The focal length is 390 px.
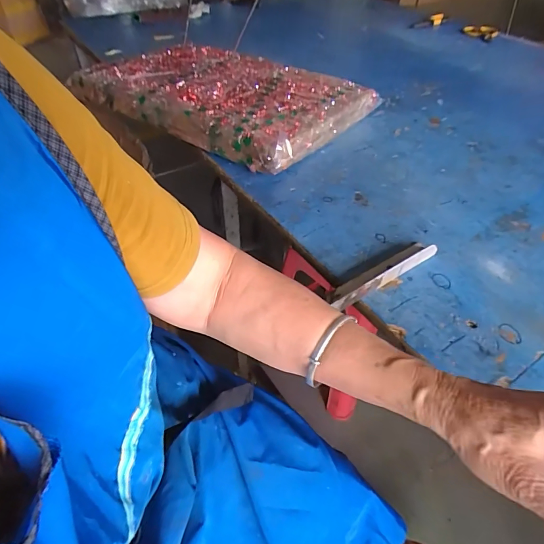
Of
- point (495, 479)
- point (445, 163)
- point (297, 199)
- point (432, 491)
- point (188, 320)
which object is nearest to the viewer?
point (495, 479)

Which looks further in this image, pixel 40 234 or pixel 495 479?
pixel 495 479

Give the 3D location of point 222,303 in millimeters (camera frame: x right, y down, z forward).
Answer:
(-41, 26, 317)

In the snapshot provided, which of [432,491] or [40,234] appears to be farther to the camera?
[432,491]

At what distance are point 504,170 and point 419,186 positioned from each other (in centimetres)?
17.7

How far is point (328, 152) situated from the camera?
0.697 meters

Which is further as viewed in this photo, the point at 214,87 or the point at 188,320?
the point at 214,87

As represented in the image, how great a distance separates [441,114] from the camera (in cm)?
81.5

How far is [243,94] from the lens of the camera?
70.9cm

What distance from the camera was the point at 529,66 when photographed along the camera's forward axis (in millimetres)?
1101

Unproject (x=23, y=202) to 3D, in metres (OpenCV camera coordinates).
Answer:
(-0.115, -0.032, 0.180)

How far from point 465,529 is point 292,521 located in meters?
0.643

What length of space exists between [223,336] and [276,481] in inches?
8.12

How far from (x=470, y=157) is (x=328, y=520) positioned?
634 mm

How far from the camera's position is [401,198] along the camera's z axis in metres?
0.601

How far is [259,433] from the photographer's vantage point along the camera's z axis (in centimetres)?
45.6

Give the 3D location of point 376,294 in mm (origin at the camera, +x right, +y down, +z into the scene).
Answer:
(123, 27, 456)

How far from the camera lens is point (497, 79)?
102.3 cm

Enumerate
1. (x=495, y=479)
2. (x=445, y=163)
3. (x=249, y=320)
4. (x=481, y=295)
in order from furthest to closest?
(x=445, y=163)
(x=481, y=295)
(x=249, y=320)
(x=495, y=479)

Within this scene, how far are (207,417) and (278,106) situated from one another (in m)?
0.518

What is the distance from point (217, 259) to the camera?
319 millimetres

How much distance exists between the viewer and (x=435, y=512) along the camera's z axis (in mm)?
869

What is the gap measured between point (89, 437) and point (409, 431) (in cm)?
100.4
